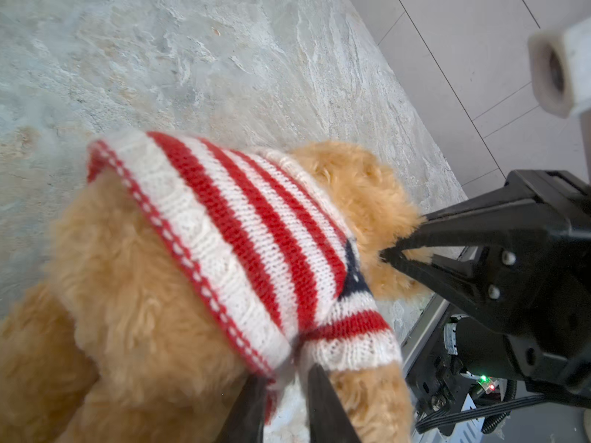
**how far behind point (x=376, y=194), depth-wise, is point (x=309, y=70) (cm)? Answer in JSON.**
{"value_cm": 22.4}

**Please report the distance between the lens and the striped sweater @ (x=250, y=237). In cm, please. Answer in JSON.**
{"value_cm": 9.2}

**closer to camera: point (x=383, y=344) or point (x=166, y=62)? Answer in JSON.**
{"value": "point (x=383, y=344)"}

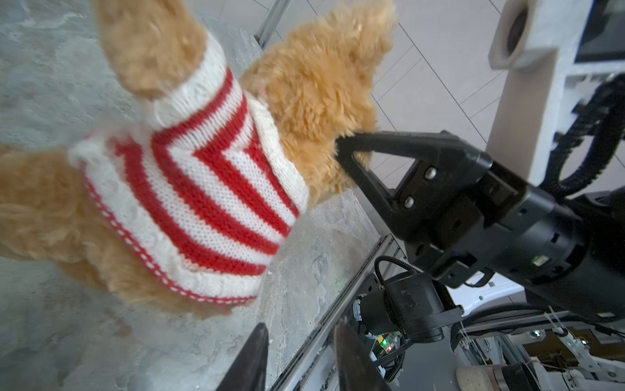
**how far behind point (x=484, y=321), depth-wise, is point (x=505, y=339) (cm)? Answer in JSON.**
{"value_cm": 26.9}

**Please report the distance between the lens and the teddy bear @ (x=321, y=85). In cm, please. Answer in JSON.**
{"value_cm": 12.5}

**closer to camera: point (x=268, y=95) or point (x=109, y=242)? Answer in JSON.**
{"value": "point (x=109, y=242)"}

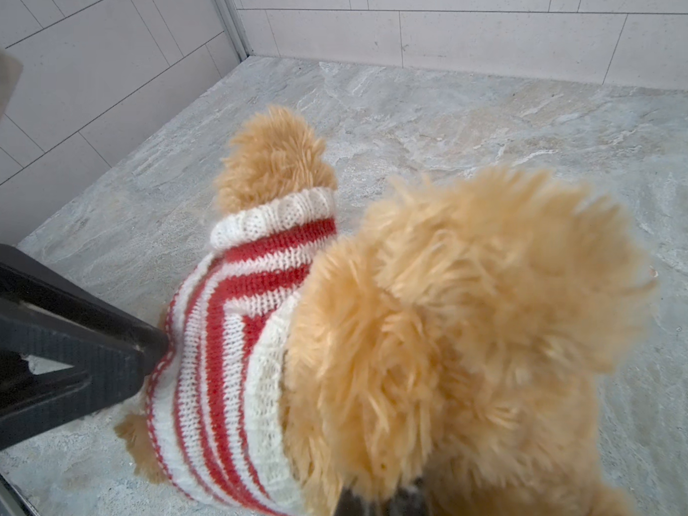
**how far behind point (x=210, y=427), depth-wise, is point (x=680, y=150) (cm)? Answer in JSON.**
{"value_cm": 23.7}

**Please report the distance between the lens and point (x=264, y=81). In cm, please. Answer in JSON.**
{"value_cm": 69.0}

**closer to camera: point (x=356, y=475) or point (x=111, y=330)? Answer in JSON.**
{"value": "point (x=356, y=475)"}

